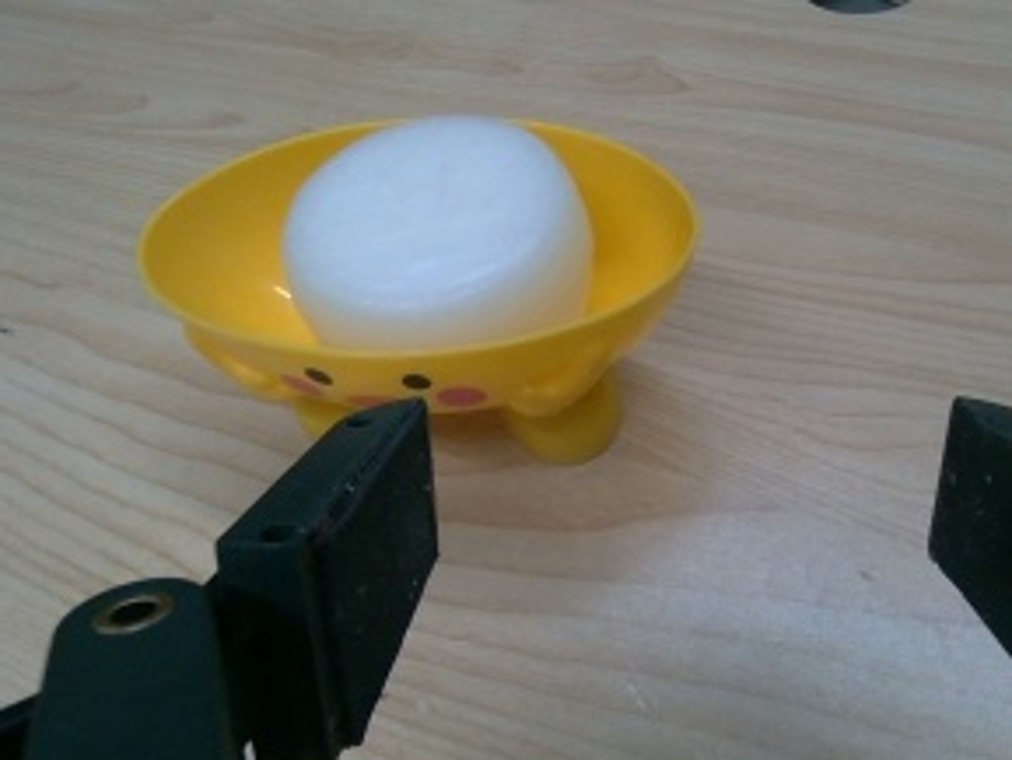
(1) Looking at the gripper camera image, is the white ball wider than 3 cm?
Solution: Yes
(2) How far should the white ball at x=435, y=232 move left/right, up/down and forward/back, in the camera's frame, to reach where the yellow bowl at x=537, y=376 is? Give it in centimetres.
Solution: right 2.0; down 2.9; forward 0.1
